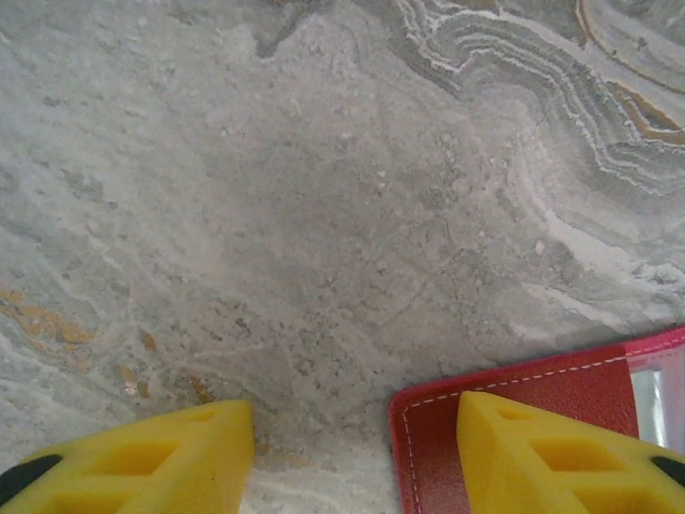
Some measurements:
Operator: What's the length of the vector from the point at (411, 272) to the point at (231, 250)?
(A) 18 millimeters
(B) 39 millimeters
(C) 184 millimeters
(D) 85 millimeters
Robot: B
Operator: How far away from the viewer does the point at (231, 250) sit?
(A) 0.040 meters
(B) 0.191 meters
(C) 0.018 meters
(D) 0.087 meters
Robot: D
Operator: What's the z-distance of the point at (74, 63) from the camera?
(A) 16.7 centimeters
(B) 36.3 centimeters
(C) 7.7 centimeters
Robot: C
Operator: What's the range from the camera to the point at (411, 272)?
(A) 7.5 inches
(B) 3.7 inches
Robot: B
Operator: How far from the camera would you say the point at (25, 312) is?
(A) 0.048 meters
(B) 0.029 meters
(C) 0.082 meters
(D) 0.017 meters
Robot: C
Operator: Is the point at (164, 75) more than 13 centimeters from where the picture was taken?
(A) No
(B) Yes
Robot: A
